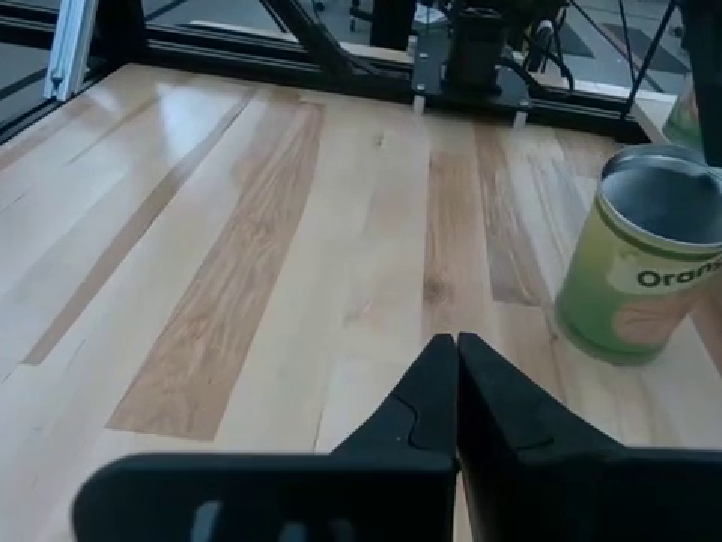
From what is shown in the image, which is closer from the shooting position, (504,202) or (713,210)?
(713,210)

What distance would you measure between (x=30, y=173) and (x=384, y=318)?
0.914 feet

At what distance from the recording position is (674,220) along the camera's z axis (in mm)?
217

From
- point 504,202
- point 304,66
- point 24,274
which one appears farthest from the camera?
point 304,66

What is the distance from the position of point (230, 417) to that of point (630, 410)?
0.655ft

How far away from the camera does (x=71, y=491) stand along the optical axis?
19.8 centimetres

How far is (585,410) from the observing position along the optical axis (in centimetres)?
24.0

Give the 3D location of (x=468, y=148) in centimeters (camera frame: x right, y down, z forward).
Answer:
(10.3, -11.6, 45.9)

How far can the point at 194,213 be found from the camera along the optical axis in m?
0.345

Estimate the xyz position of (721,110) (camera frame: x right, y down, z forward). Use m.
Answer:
(0.160, -0.071, 0.203)

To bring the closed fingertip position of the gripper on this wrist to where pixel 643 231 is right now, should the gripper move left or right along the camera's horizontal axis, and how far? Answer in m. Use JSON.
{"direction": "right", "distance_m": 0.108}

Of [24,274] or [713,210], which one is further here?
[24,274]

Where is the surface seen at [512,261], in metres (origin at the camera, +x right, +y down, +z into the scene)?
(0.105, -0.007, 0.331)

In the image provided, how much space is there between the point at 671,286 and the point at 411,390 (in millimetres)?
200

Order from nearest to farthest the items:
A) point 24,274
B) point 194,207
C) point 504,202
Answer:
point 24,274, point 194,207, point 504,202

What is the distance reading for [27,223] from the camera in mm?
323

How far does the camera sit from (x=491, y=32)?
1.527 feet

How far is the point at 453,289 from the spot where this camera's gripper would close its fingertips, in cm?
20.1

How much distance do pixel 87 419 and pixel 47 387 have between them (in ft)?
0.093

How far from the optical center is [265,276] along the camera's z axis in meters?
0.301

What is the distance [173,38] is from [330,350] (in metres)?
0.453

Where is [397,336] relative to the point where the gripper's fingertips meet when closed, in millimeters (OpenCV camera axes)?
(1, 17, 164)

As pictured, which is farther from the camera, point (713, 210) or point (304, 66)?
point (304, 66)

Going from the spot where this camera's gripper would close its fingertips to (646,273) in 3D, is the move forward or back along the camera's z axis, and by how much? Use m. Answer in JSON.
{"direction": "forward", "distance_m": 0.112}

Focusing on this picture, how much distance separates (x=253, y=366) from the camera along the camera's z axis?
0.819ft

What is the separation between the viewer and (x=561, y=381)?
254 mm

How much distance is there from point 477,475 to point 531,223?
32.0 cm
